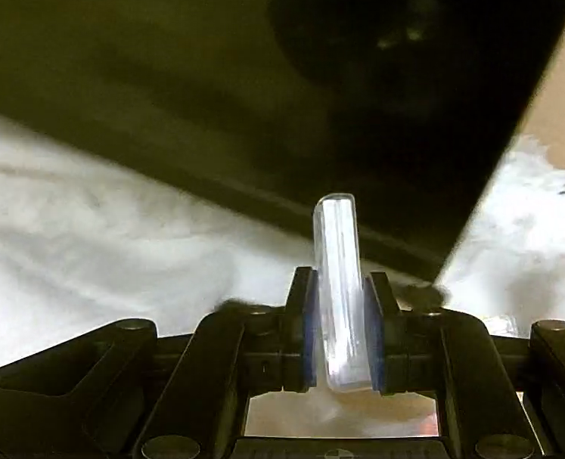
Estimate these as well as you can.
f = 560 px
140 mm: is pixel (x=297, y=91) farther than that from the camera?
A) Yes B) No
A
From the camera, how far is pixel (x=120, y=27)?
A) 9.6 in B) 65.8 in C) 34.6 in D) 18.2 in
A
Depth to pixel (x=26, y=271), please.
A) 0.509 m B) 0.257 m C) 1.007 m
B
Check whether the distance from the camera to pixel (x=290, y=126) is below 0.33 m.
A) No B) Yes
B
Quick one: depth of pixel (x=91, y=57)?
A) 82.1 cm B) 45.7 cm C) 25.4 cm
C
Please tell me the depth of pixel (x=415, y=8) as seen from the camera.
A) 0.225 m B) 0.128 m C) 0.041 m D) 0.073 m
A
